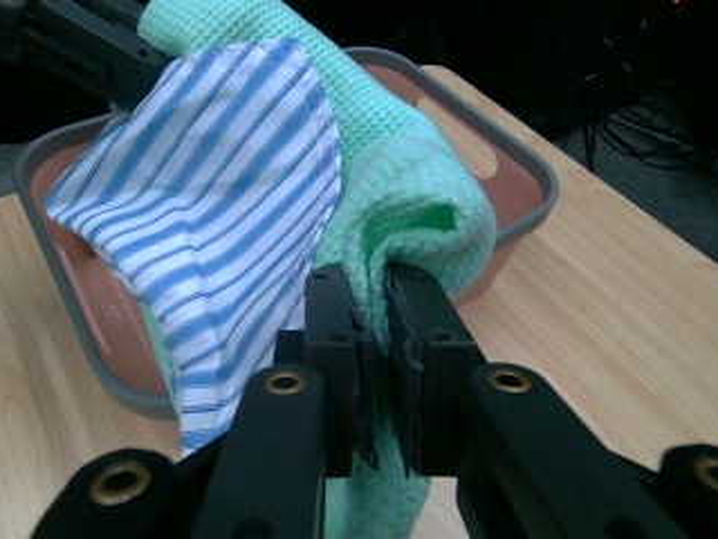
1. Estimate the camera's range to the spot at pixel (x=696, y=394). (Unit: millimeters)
It's about 323 millimeters away.
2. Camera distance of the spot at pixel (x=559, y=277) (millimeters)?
About 370 millimeters from the camera.
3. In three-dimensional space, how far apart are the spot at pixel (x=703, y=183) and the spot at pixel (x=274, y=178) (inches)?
Best guess: 71.6 inches.
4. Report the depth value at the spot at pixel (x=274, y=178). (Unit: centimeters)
Around 13.9 centimeters.
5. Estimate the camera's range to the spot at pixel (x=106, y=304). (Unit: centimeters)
I'd say 30.2 centimeters.
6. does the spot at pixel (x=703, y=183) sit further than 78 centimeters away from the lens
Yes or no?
Yes
